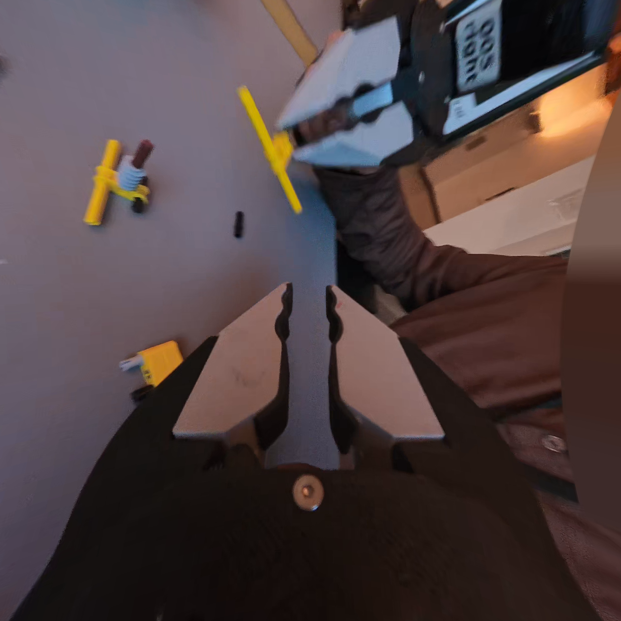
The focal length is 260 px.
Find the distance between the point at x=405, y=169 and the camera.
A: 940.9 centimeters
B: 474.8 centimeters
-> B
Measure the straight-line distance from the point at x=578, y=70 to the point at x=505, y=385.
A: 147.8 centimeters
B: 102.7 centimeters
C: 212.7 centimeters
D: 71.3 centimeters
-> D
hey which is further back, the point at x=578, y=70 or the point at x=269, y=199
A: the point at x=578, y=70
B: the point at x=269, y=199
-> A
